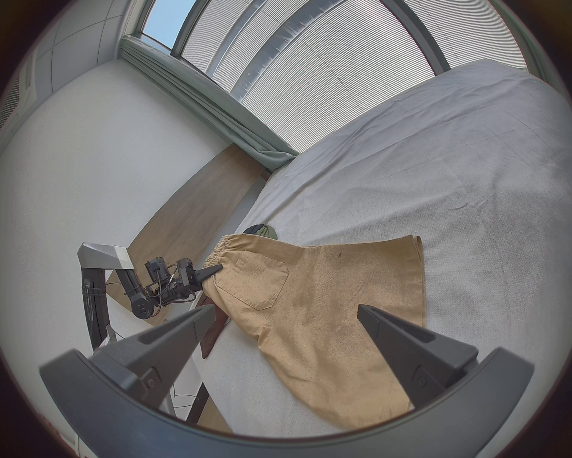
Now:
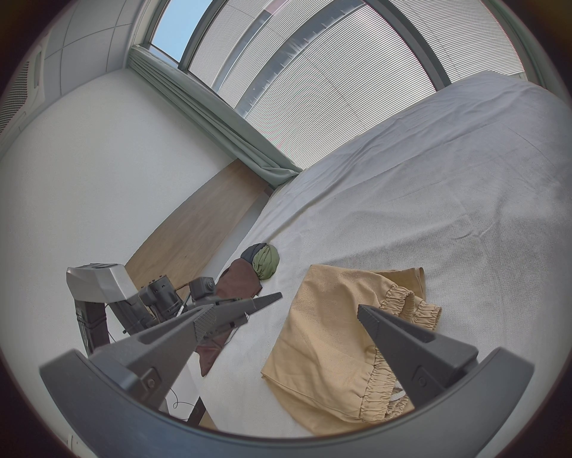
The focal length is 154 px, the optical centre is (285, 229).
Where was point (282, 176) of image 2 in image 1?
[279, 159]
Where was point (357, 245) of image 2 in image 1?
[354, 219]
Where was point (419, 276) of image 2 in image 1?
[416, 244]
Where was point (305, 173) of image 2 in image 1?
[302, 155]
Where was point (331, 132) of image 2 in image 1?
[328, 114]
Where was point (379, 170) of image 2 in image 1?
[377, 149]
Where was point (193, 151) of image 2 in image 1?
[188, 136]
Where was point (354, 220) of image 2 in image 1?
[352, 197]
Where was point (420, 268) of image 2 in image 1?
[417, 237]
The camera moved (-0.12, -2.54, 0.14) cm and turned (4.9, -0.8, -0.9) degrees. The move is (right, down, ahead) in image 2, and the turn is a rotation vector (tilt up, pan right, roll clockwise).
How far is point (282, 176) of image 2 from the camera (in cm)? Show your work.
Match in image 1: (279, 159)
Lens distortion: small
Corrected for the turn = (279, 159) rotated by (-4.9, 0.8, 0.9) degrees = (282, 174)
Parallax in y = 174 − 176 = -2 px, too small to triangulate
Estimated depth ≈ 127.5 cm
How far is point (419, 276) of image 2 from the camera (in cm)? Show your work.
Match in image 1: (416, 244)
Lens distortion: too large to triangulate
Estimated depth ≈ 16.7 cm
